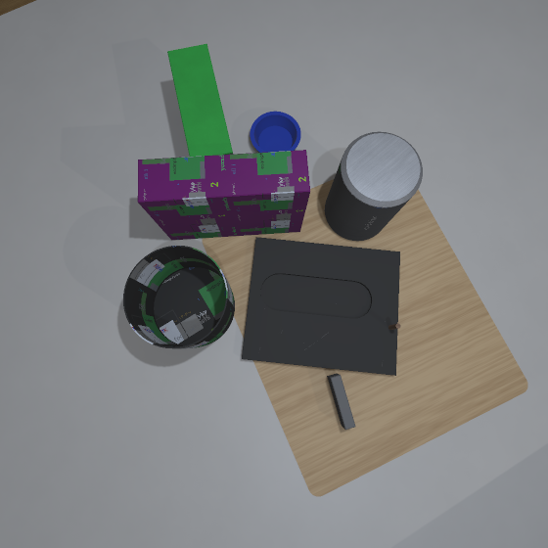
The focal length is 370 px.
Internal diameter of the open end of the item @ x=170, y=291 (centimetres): 8.9 centimeters
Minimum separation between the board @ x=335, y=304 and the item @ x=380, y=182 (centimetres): 0.9 centimeters
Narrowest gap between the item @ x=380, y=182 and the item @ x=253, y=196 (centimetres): 3.0 centimeters
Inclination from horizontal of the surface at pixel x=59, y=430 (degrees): 0 deg
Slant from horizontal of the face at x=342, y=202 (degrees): 90 deg
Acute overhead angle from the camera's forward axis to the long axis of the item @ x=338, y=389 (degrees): 18 deg
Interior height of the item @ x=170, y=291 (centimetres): 7.9 centimeters
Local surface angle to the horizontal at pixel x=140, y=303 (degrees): 89 deg
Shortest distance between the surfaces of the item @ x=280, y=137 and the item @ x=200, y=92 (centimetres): 2.6 centimeters
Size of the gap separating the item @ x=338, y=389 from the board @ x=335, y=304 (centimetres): 0.4 centimeters
